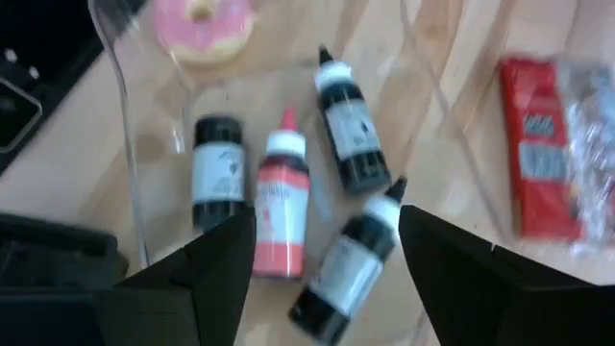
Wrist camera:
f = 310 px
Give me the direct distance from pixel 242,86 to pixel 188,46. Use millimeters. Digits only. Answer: 51
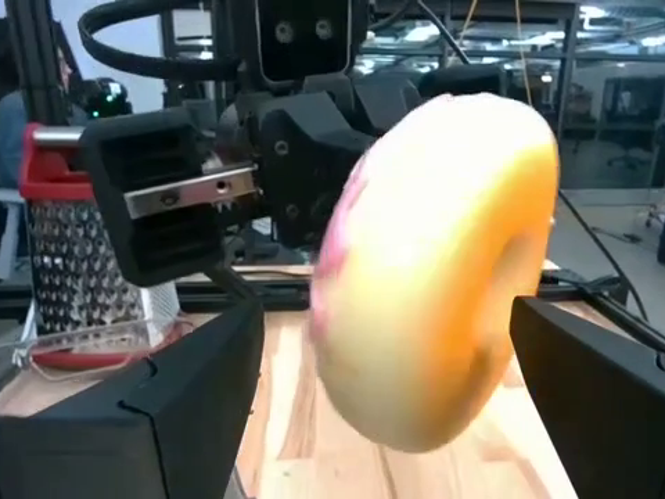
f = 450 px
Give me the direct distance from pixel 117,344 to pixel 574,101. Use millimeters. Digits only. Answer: 5148
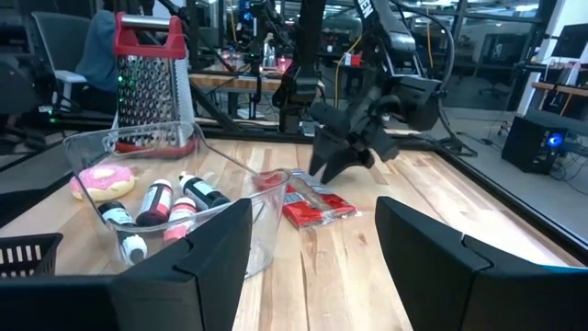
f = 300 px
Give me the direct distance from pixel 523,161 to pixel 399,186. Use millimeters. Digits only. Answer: 3165
